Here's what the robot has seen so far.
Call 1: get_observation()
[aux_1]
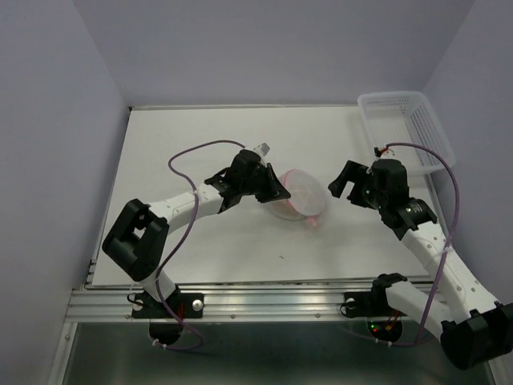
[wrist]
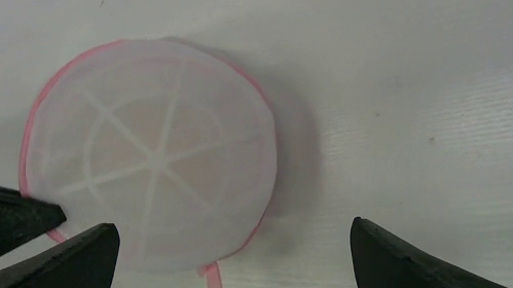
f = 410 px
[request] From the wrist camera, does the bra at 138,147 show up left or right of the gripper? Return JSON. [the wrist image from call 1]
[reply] {"answer": "left"}
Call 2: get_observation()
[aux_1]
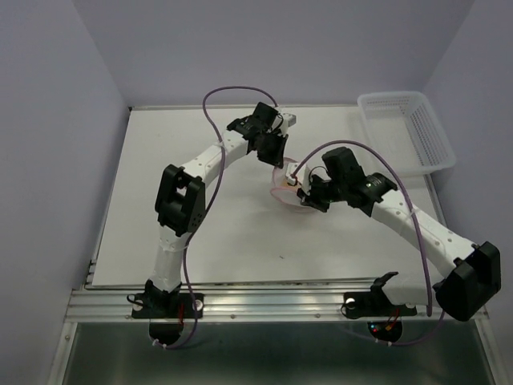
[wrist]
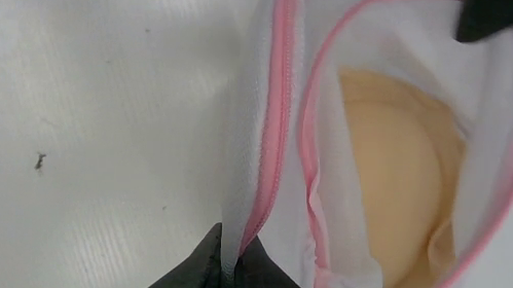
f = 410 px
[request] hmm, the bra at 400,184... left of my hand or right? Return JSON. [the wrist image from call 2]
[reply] {"answer": "right"}
